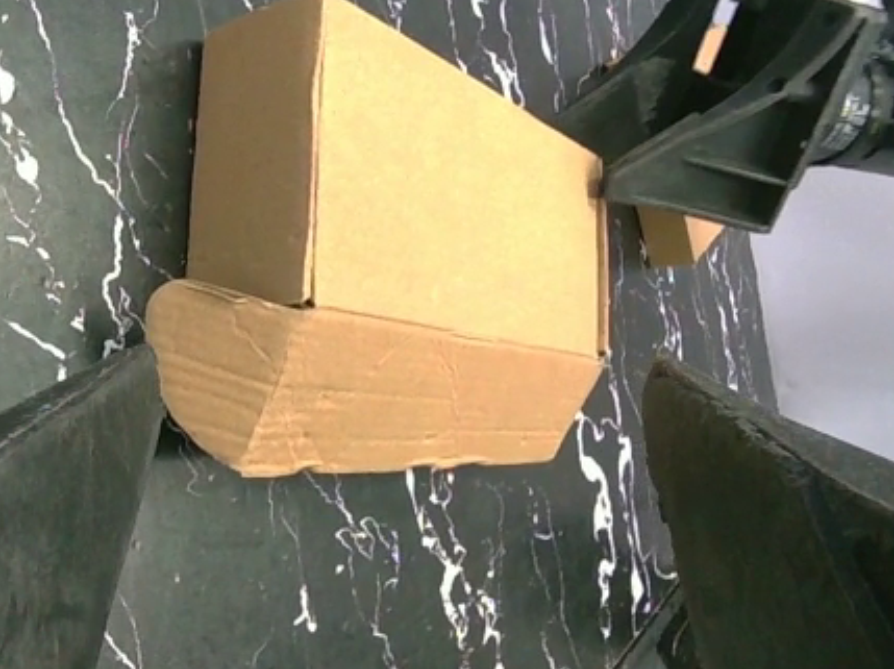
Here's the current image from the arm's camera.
(1) Which half of the picture would contain the part of the cardboard seen at 678,238, left or right, after a flip that keeps the left and right edges where they are?
Solution: right
(2) Is the cardboard seen at 678,238 neither right of the centre nor in the exact middle of the photo?
Solution: no
